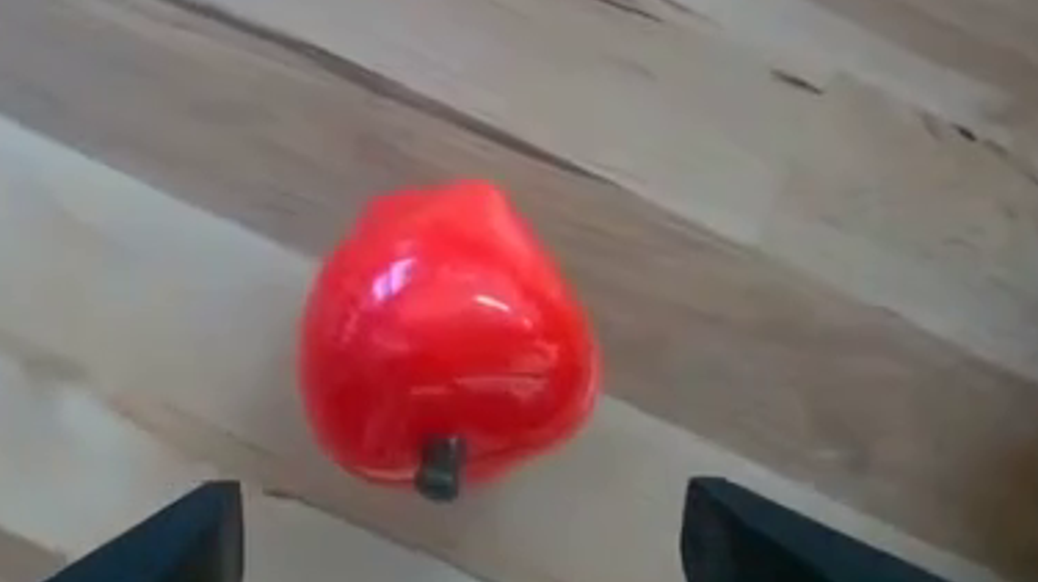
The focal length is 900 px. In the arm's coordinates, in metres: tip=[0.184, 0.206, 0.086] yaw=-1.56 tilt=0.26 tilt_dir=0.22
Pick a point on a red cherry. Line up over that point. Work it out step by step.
Red cherry: pixel (448, 357)
Spot straight below the gripper: (467, 445)
Error right in the picture ≈ -0.004 m
Error up in the picture ≈ 0.015 m
Picture right, in the arm's axes = (cos(yaw), sin(yaw)) = (cos(-1.56), sin(-1.56)) = (0.011, -1.000)
Picture up, in the arm's axes = (-sin(yaw), cos(yaw)) = (1.000, 0.011)
Move = error right × picture right + error up × picture up = -0.004 × (0.011, -1.000) + 0.015 × (1.000, 0.011) = (0.015, 0.004) m
New position = tip + move = (0.184, 0.206) + (0.015, 0.004) = (0.199, 0.210) m
Distance to move = √(0.015² + 0.004²) = 0.016 m
Lined up to begin with (within 0.02 m)? 0.016 < 0.02, so yes
